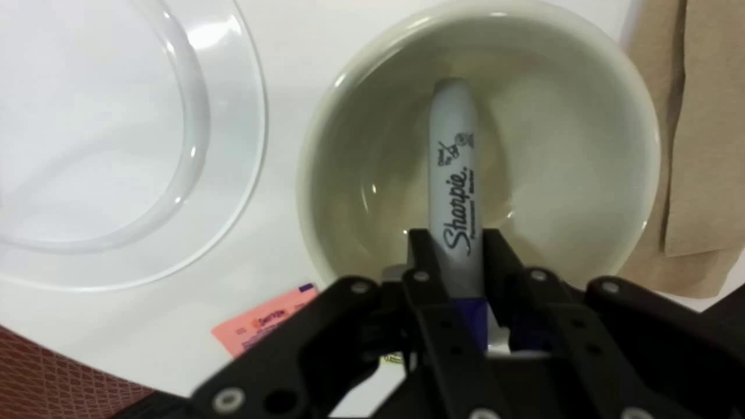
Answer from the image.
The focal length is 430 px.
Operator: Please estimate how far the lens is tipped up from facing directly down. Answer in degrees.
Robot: 24
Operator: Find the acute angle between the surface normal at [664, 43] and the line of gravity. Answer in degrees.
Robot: 3
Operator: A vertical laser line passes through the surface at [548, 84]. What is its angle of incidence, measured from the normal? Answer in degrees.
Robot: 65
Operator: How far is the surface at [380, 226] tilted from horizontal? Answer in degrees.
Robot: 41
